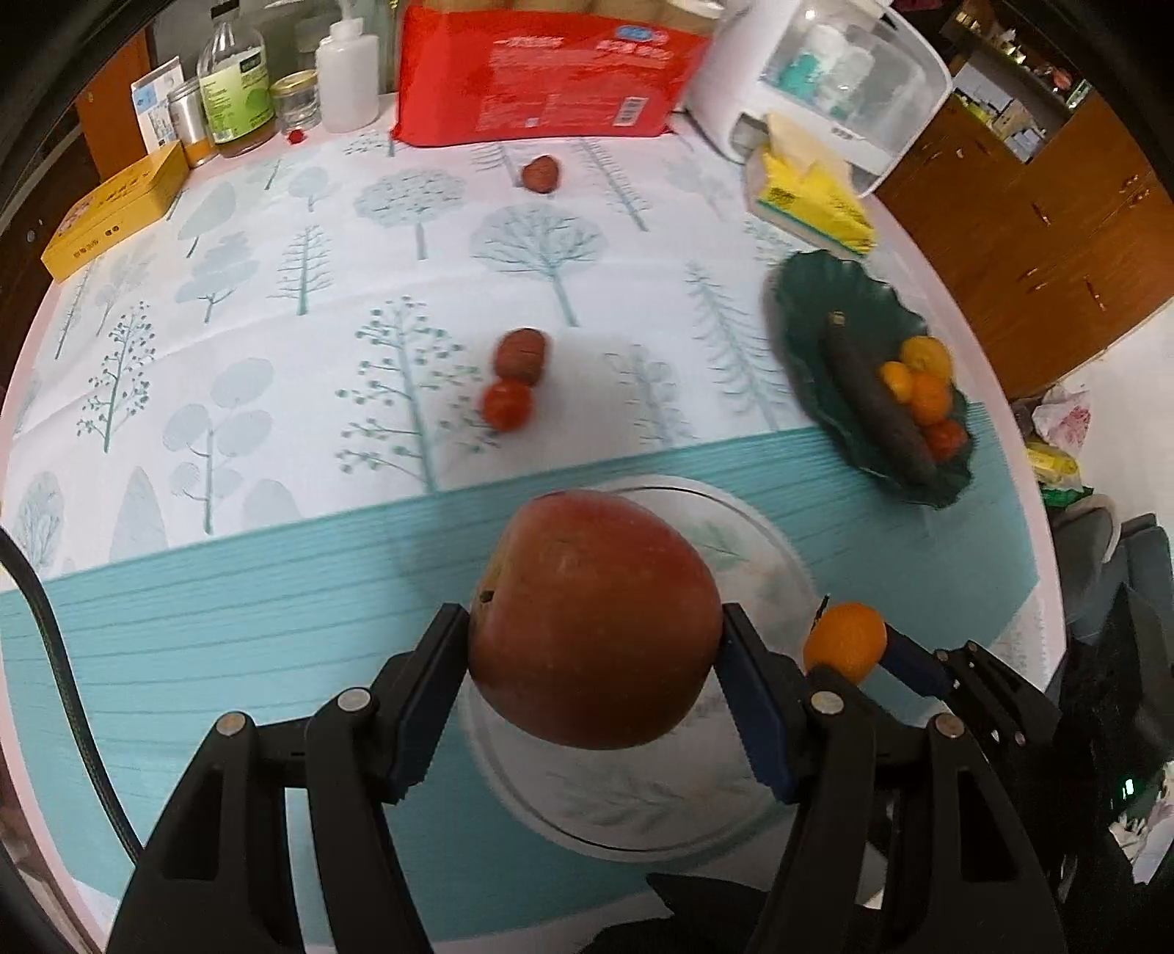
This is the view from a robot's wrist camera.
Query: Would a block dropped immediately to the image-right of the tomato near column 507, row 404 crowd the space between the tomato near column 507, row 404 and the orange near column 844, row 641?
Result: yes
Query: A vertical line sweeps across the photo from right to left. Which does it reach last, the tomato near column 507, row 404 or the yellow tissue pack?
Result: the tomato
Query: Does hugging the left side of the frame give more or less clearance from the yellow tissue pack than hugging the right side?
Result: more
